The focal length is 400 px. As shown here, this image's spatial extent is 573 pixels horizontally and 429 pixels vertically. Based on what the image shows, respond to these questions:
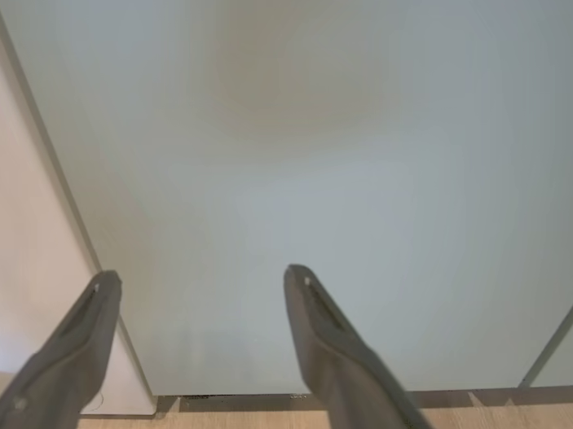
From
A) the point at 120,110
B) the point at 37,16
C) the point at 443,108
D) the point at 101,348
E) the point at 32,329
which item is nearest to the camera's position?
the point at 101,348

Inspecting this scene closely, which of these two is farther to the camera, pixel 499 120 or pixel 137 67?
pixel 499 120

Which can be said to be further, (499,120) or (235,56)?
(499,120)

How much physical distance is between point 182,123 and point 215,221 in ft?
0.270

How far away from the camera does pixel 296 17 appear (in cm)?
22.3

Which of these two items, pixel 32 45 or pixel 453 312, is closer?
pixel 32 45

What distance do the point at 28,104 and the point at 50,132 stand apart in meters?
0.021

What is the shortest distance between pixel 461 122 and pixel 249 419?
439mm

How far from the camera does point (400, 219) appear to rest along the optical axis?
0.319 meters

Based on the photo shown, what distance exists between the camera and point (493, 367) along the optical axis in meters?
0.460

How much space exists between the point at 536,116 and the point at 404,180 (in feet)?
0.276

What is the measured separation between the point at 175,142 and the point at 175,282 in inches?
5.32

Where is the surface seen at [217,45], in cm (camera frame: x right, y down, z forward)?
(-3.9, -9.6, 22.5)

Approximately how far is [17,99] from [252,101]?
5.87 inches

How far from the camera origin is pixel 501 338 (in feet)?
1.399

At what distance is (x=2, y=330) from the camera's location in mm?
358

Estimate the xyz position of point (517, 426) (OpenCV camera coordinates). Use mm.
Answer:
(286, 266, 539)

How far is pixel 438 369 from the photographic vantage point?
0.453m

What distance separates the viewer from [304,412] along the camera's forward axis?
0.535 metres

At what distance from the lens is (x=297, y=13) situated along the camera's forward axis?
0.729 feet

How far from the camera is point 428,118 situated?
0.271 metres

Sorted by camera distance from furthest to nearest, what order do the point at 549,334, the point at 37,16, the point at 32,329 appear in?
the point at 549,334
the point at 32,329
the point at 37,16

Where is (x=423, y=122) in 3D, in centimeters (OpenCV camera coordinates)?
(8.4, -5.7, 27.2)
